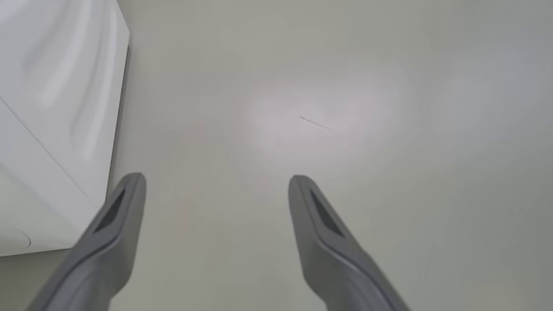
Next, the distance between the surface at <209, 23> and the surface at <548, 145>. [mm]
Roughly 484 mm
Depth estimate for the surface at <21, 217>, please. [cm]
Roughly 30.9 cm
